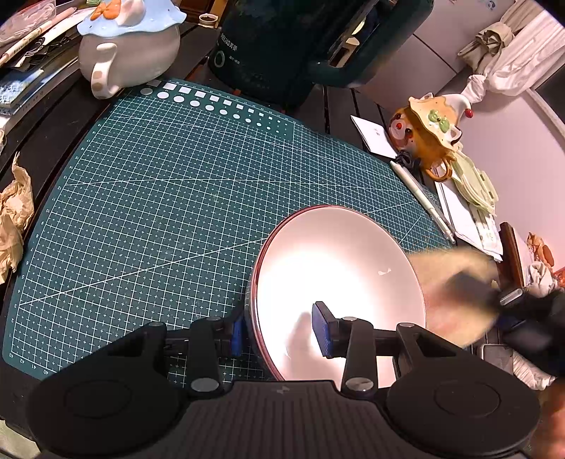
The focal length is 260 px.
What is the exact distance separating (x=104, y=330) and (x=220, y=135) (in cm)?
18.7

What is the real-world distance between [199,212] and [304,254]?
0.278 ft

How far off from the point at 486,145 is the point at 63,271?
166.6 centimetres

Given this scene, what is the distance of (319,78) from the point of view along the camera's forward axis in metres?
0.232

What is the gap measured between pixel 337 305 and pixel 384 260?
4.2 cm

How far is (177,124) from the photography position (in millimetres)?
205

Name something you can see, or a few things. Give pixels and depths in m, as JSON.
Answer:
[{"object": "sponge", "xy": [448, 286], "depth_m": 0.135}, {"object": "orange clown jar", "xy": [431, 138], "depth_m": 0.307}, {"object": "pen", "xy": [420, 198], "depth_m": 0.318}, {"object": "green cutting mat", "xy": [170, 198], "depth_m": 0.176}, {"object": "dark green kettle", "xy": [283, 46], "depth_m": 0.216}, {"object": "white bowl", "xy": [339, 268], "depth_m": 0.164}]

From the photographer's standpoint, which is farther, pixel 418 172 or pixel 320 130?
pixel 418 172

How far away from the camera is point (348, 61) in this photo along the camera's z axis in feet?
0.662

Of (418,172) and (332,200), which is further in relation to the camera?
(418,172)

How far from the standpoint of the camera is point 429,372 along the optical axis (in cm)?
6.2

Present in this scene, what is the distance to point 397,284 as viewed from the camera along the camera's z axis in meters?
0.160

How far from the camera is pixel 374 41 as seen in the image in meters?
0.171

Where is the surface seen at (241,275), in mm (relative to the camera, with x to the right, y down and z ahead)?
(-29, 20, 179)

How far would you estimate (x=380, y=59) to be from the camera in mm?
189

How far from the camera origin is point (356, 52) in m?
0.188

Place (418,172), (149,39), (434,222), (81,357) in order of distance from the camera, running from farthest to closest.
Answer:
(418,172) → (434,222) → (149,39) → (81,357)

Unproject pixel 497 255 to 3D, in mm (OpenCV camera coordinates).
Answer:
(432, 18, 401)
